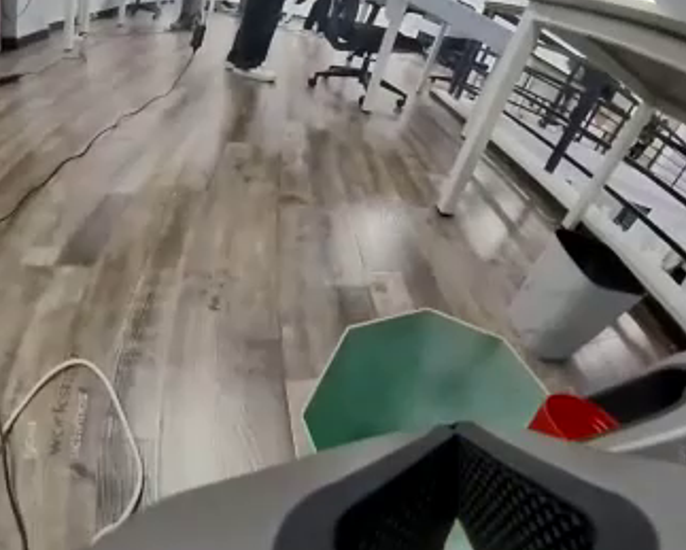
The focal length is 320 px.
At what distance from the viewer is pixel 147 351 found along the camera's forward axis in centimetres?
52.6

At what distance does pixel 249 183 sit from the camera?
3.056 feet

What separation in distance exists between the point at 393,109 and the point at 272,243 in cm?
155.0

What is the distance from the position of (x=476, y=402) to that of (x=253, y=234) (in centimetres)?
62.6

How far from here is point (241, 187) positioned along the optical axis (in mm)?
908

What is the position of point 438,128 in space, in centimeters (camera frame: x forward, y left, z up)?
(183.3, -55.9, 92.7)

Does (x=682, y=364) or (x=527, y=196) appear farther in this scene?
(x=527, y=196)

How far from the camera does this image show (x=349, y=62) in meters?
2.32

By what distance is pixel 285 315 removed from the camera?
0.63 m

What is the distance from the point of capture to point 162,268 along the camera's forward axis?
0.65m

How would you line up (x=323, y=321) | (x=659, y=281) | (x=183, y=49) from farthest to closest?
(x=183, y=49), (x=659, y=281), (x=323, y=321)

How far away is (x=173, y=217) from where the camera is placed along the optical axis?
76.7 centimetres

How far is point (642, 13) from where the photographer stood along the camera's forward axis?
0.979 feet

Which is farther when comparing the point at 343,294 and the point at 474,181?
the point at 474,181

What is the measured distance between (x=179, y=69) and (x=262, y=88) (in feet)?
1.66

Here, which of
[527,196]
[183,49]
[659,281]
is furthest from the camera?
[183,49]

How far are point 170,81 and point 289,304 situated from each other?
1466 millimetres

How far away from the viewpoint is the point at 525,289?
0.67m

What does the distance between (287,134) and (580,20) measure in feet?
3.44

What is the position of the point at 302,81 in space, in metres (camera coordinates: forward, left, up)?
(1.859, 0.301, 1.178)

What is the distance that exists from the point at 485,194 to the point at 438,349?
3.731ft

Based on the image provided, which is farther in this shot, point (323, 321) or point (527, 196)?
point (527, 196)

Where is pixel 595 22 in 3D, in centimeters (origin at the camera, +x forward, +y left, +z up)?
(40.9, -47.3, 53.2)
